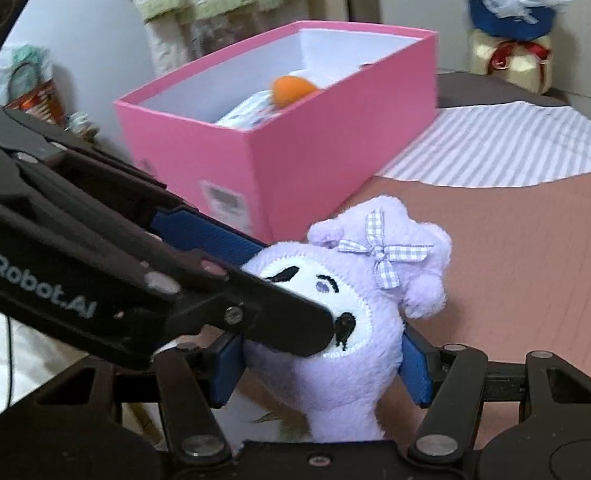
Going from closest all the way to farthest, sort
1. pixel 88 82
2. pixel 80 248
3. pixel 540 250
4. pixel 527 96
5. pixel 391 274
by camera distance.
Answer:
pixel 80 248, pixel 391 274, pixel 540 250, pixel 527 96, pixel 88 82

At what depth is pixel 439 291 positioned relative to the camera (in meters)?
0.14

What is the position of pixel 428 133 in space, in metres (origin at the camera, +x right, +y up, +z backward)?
(0.151, 0.122, -0.425)

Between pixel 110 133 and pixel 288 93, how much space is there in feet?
4.63

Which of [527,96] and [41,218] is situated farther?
[527,96]

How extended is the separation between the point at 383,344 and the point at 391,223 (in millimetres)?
50

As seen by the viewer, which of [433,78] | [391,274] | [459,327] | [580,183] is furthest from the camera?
[433,78]

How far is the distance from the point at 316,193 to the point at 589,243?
23.4 cm

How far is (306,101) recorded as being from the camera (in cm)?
26.5

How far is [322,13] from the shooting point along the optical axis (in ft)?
4.04

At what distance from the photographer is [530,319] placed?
0.748 feet

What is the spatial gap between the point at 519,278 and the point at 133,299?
26.5 cm

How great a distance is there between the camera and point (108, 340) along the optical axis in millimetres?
75

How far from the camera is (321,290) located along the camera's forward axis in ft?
0.44

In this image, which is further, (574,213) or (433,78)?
(433,78)

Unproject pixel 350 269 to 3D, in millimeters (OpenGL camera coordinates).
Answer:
(19, -10, -139)

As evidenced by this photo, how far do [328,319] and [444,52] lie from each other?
43.40 inches

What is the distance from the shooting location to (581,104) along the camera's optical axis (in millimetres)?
821

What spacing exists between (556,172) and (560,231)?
0.09 m

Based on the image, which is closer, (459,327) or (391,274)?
(391,274)

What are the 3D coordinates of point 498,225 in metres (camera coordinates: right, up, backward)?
(0.168, 0.012, -0.299)

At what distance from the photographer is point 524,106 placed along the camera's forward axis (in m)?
0.44

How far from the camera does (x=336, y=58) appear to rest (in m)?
0.49
